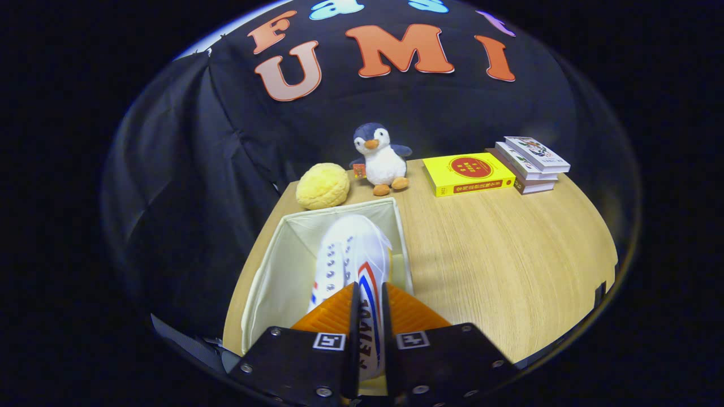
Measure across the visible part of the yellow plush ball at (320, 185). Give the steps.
Physical size: about 15.9 cm
Edge pixels: (296, 188), (350, 182)
Size in pixels = sqrt((350 - 296)^2 + (188 - 182)^2) = 54 px
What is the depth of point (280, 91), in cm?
58.9
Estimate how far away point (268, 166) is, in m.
0.886
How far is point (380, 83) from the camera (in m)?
0.542
